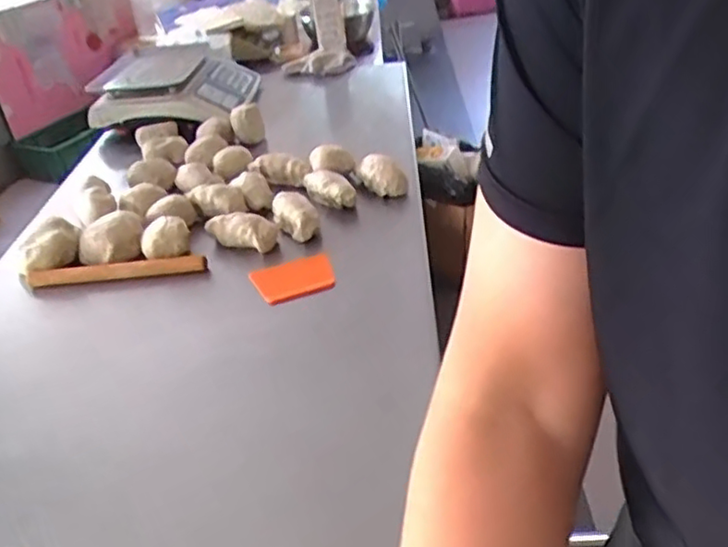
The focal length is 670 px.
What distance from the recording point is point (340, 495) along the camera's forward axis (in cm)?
82.2

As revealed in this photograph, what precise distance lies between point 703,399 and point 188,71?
1.718 metres

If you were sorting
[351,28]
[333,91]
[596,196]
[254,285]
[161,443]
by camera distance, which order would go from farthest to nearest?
1. [351,28]
2. [333,91]
3. [254,285]
4. [161,443]
5. [596,196]

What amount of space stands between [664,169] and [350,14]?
2.068 meters

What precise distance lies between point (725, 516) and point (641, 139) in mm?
165

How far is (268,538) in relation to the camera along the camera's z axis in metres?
0.782

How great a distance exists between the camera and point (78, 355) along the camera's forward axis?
0.932m

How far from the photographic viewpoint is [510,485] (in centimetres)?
34.6

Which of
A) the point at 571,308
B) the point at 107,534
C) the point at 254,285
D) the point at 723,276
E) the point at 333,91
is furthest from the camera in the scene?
the point at 333,91

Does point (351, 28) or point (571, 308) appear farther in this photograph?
point (351, 28)

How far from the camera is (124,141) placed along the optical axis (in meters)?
1.756

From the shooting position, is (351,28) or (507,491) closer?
(507,491)

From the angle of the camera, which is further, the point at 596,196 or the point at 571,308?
the point at 571,308

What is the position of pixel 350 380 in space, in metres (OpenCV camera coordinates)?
(-0.019, 0.152, 0.946)

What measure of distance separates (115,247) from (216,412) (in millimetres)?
411

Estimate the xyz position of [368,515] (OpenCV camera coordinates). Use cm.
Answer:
(0.5, 28.6, 78.7)

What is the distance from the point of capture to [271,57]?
7.119 ft

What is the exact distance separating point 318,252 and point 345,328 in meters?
0.192

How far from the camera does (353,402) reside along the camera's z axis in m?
0.927

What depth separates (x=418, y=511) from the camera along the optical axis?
0.351 metres

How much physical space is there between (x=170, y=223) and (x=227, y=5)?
146.4 centimetres

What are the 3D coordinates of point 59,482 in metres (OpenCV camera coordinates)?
(-0.357, 0.245, 0.781)

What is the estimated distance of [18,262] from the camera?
1.140 meters
